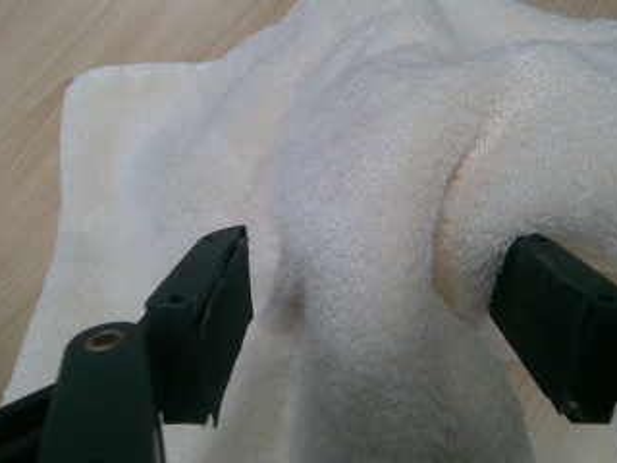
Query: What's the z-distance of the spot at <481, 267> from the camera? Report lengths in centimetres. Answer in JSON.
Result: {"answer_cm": 9.1}
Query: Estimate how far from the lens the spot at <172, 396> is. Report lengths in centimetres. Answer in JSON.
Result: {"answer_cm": 7.4}
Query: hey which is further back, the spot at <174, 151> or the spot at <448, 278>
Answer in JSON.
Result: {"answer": "spot at <174, 151>"}
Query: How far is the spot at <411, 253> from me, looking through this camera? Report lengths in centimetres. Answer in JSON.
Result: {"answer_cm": 8.4}
